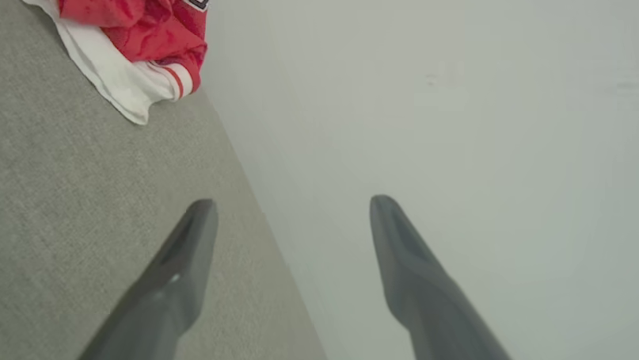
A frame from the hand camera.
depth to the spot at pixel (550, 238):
674 millimeters.
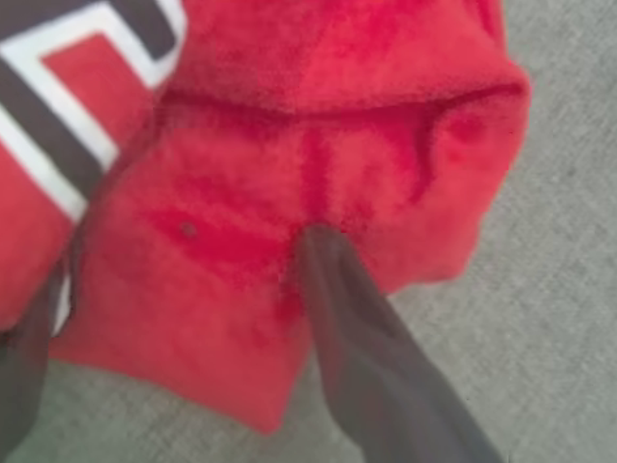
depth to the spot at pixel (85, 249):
91 millimeters.
